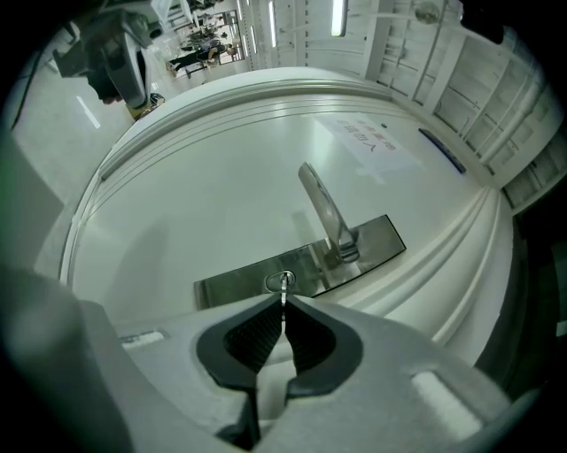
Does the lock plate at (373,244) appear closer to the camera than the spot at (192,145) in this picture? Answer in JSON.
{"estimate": true}
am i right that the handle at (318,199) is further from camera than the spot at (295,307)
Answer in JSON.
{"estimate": true}
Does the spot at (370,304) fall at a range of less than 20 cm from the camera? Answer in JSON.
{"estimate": true}
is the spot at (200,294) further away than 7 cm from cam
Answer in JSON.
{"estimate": true}
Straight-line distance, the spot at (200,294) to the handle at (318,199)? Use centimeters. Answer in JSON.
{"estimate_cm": 20}
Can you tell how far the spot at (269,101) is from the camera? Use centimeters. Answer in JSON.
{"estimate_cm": 48}
